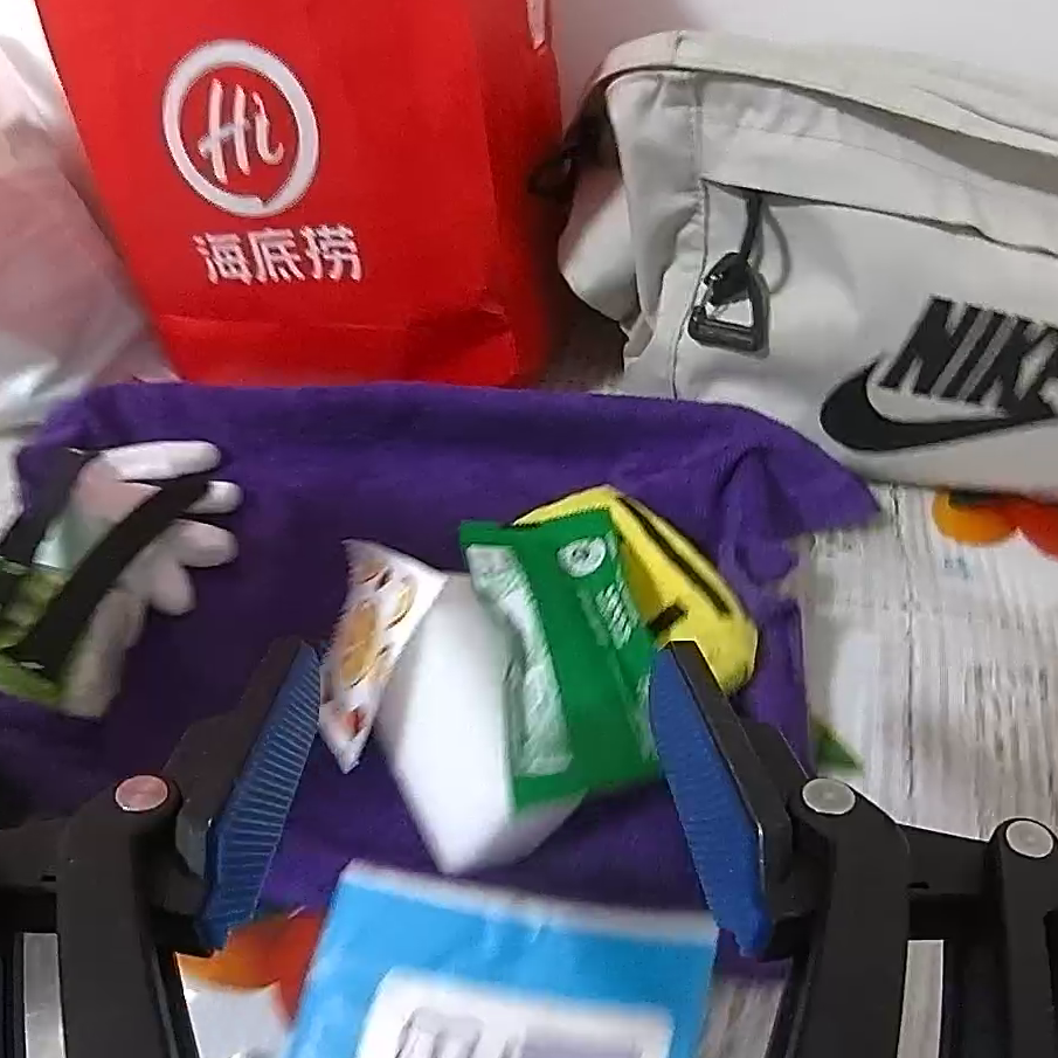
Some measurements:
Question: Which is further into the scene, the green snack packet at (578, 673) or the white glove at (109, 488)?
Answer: the white glove

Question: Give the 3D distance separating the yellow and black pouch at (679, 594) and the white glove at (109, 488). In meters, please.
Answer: 0.239 m

